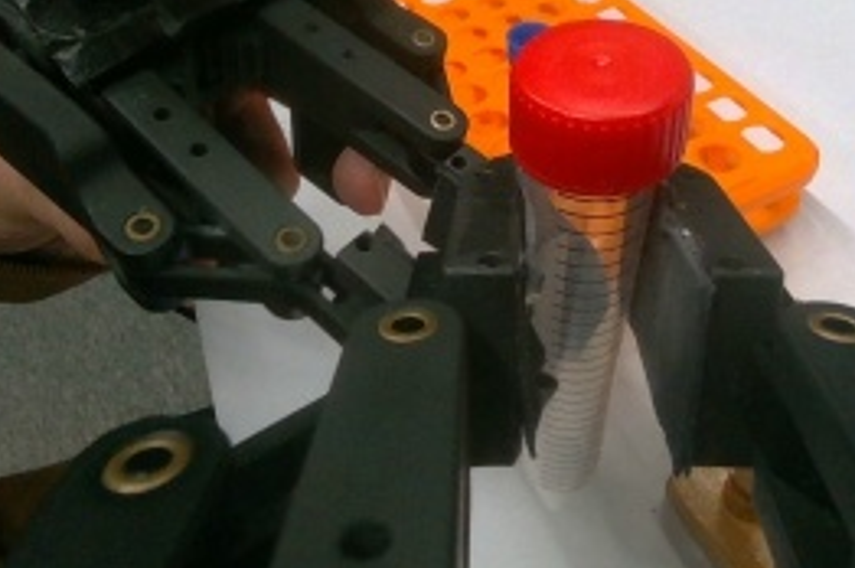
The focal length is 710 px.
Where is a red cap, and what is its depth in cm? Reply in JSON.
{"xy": [602, 89], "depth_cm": 6.6}
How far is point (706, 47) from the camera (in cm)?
41.1
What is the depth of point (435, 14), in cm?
37.5
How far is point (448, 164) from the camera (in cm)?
13.9
